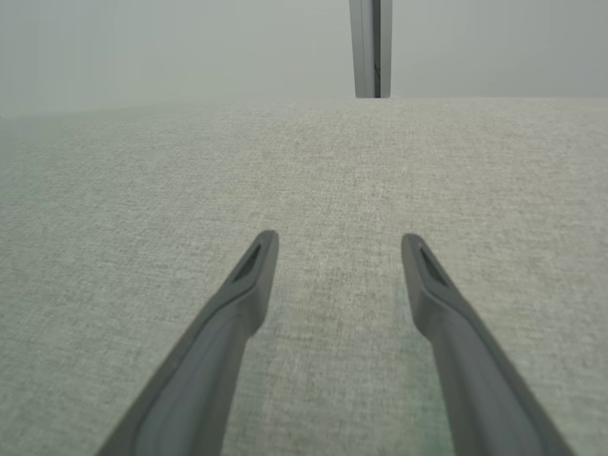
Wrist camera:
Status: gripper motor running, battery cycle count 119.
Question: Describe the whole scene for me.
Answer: A wide, flat surface with a speckled grey look fills most of the view, and nothing is lying on it. Two dark grey gripper fingers come in from the bottom edge, held apart. At the far side there is a plain pale background with a grey upright post near the top.

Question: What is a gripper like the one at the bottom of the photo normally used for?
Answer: Grasping and holding objects.

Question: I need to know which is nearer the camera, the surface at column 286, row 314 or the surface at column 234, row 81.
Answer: the surface at column 286, row 314

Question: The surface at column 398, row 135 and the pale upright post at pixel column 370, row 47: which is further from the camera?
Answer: the pale upright post at pixel column 370, row 47

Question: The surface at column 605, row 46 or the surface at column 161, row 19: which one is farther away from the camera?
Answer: the surface at column 161, row 19

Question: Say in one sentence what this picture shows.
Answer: Two grey gripper fingers reach out over an empty, speckled grey surface, with a pale wall behind it.

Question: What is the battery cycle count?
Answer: The battery cycle count is 119.

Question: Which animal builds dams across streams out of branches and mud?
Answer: The beaver.

